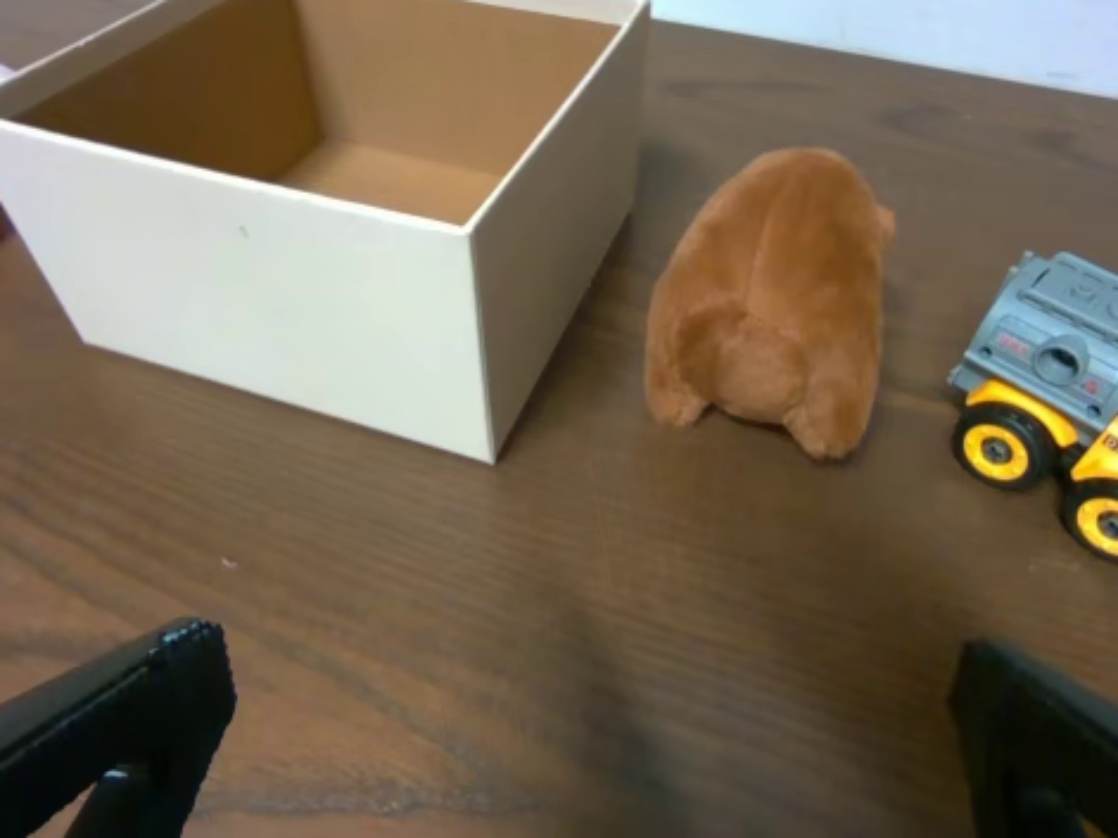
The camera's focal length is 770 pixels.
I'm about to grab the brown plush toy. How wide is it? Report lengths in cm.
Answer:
The span of the brown plush toy from edge to edge is 7.5cm.
